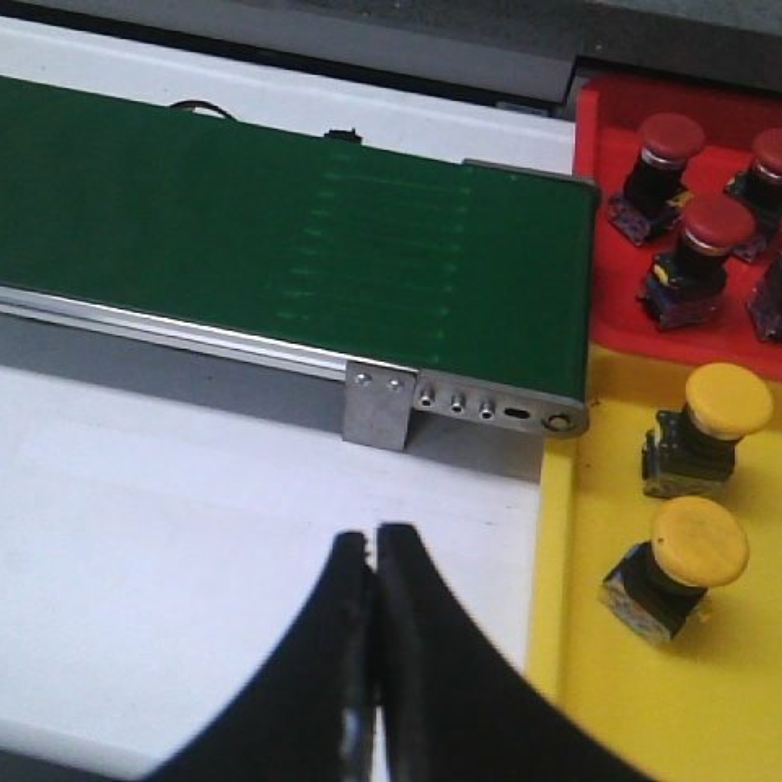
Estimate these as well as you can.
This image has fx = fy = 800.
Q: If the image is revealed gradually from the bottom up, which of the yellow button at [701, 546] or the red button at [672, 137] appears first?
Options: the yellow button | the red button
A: the yellow button
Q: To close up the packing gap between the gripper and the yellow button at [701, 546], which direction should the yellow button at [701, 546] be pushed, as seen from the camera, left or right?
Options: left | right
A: left
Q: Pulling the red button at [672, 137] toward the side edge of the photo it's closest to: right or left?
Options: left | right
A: right
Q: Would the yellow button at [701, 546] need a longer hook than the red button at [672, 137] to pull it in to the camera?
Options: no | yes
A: no
